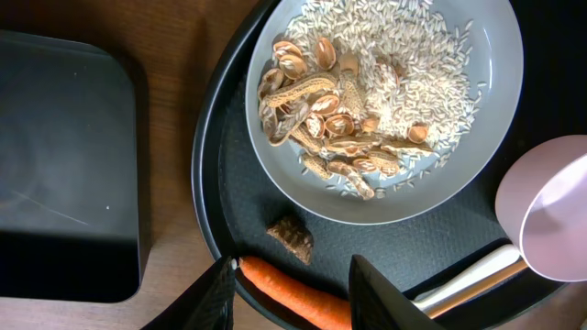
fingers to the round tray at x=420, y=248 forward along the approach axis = 14.1 cm
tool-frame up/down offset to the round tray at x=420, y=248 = 11.7 cm down
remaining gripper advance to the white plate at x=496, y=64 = 14.2 cm
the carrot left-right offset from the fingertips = 2.7 cm right
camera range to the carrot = 26.6 cm
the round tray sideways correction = 11.7 cm right
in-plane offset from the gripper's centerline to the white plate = 14.0 cm right, 4.5 cm up
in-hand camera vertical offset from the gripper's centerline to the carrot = 16.0 cm down
